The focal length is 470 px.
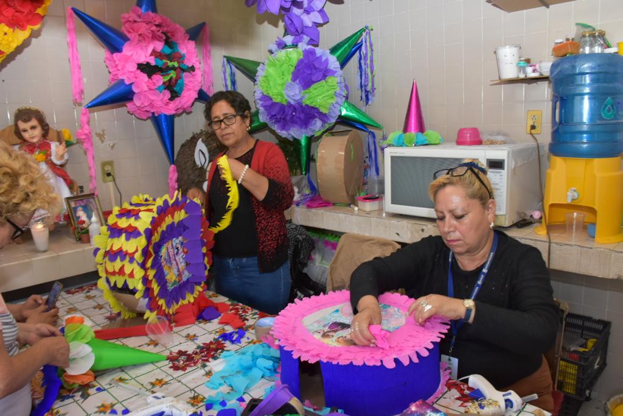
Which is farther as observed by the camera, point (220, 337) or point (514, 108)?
point (514, 108)

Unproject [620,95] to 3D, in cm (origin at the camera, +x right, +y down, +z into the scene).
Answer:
(151, -55, 232)

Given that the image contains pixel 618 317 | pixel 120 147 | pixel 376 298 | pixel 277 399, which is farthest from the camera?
pixel 120 147

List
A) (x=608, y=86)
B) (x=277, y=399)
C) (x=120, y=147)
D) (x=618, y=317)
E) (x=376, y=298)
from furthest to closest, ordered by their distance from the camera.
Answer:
(x=120, y=147) → (x=618, y=317) → (x=608, y=86) → (x=376, y=298) → (x=277, y=399)

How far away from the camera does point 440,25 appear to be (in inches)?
124

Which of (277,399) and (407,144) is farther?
(407,144)

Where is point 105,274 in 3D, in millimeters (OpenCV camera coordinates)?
(-761, 245, 1752)

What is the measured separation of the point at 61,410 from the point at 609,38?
2961mm

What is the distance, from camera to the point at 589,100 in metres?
2.28

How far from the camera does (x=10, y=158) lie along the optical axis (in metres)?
1.22

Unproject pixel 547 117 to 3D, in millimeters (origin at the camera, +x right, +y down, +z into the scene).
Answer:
(1390, -529, 2787)

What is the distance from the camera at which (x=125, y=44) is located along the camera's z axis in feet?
9.60

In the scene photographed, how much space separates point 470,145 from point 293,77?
118cm

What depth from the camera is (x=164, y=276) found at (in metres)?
1.75

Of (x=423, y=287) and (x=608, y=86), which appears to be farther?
(x=608, y=86)

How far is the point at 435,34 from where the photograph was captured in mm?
3197

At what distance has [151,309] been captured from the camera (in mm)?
1729

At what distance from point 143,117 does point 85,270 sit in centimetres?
108

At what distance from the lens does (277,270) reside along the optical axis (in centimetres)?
233

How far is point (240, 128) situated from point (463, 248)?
119 cm

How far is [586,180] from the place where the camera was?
2.32 metres

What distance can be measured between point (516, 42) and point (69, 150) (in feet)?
9.49

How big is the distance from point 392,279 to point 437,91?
1.96 metres
